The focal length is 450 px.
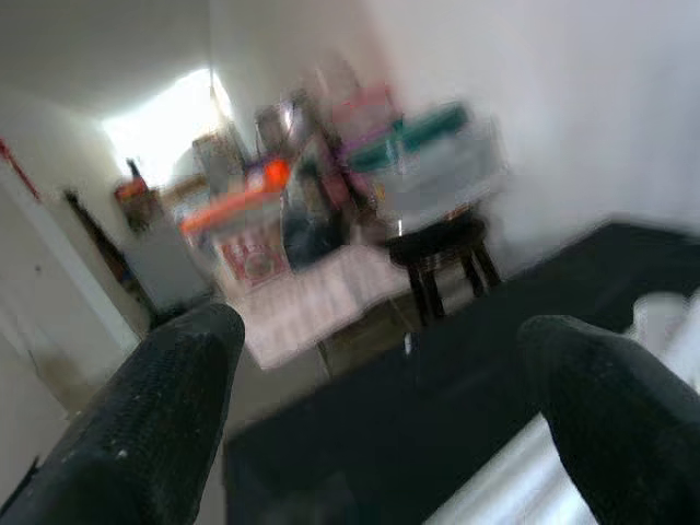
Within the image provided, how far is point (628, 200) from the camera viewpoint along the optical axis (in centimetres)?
84.9

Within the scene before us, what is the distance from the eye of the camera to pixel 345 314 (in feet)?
4.419

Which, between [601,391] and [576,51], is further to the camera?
[576,51]

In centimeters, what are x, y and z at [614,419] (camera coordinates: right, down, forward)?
(4.2, 2.5, 7.2)

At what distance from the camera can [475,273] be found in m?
1.145

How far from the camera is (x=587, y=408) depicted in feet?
0.255

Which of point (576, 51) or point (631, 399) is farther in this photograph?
point (576, 51)

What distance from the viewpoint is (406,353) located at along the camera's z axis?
0.808 m

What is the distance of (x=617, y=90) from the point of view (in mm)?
783

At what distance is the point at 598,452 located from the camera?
75mm

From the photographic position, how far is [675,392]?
0.222 ft

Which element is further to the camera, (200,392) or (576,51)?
(576,51)

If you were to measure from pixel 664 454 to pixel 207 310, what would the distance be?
82mm

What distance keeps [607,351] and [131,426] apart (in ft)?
0.251

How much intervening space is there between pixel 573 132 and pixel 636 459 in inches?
37.43

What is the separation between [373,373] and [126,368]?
0.746 metres

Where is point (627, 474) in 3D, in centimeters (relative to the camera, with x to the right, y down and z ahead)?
(4.2, 3.2, 6.9)

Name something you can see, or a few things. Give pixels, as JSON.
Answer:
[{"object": "dark stool", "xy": [443, 256]}]
